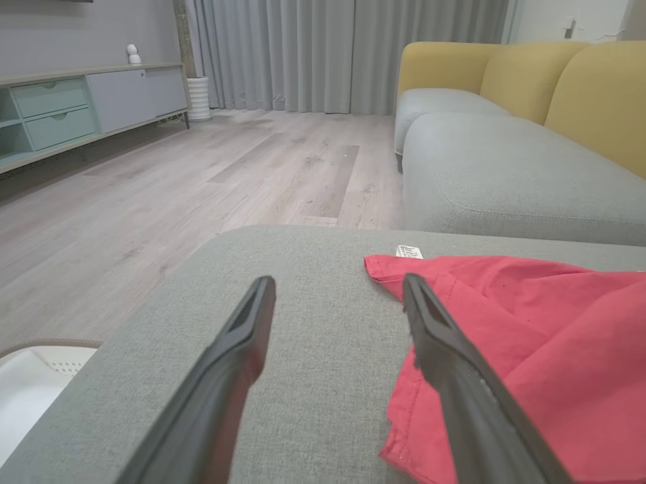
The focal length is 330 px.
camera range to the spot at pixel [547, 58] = 1.48 m
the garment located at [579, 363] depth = 0.23 m
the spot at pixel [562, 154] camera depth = 0.87 m
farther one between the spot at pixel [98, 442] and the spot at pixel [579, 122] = the spot at pixel [579, 122]
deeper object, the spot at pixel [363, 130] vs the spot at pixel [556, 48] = the spot at pixel [363, 130]
